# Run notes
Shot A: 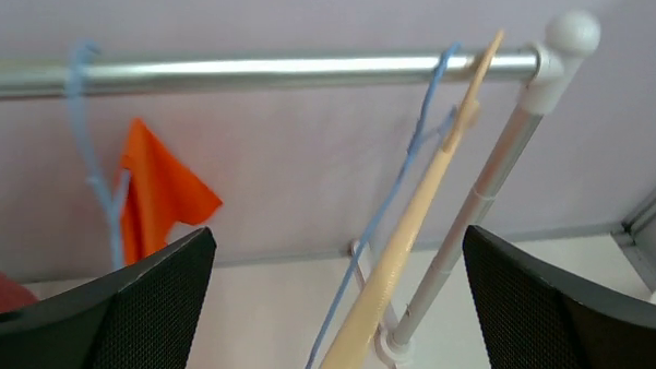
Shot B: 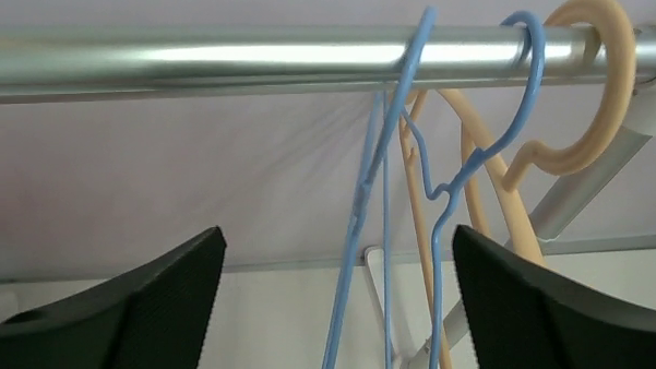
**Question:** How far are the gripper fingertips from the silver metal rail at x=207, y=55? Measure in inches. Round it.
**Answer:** 3 inches

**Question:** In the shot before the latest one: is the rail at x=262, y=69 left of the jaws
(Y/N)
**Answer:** Y

